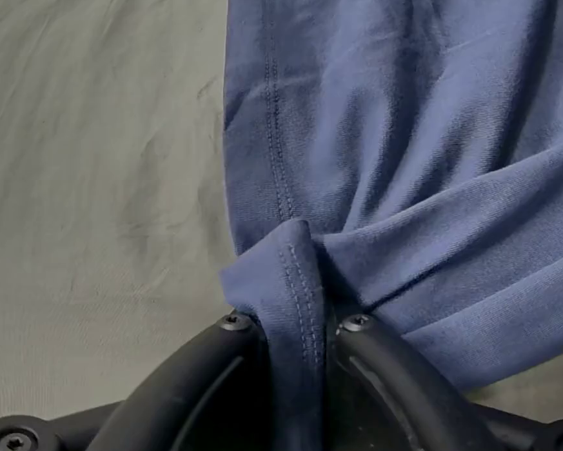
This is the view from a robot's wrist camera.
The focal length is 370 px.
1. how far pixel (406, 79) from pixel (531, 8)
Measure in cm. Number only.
8.2
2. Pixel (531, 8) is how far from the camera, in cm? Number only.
12.6
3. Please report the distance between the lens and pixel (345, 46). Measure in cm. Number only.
13.8
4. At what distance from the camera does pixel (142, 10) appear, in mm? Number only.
149
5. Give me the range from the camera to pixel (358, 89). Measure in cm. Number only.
13.0
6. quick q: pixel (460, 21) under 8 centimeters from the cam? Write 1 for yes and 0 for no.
0
